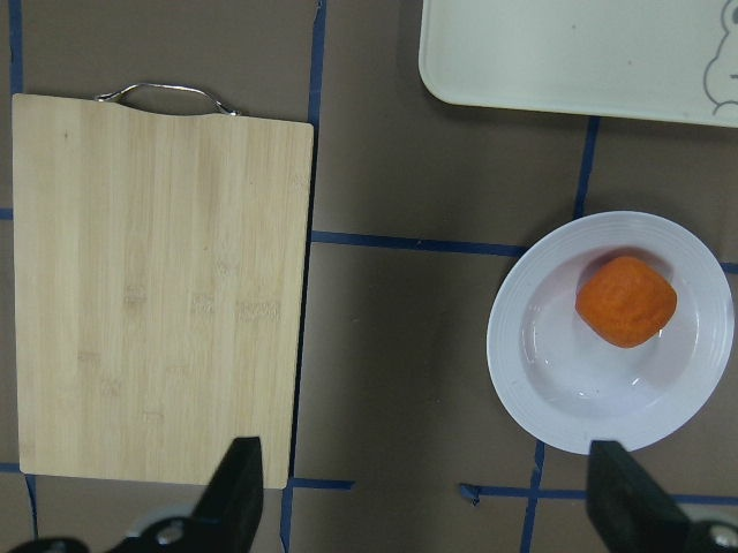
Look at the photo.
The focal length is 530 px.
In this shot, the vertical image direction of the white round plate located at (x=574, y=388) with respect to the orange located at (x=626, y=302) is down.
Answer: to be horizontally centred in the photo, the white round plate located at (x=574, y=388) moves left.
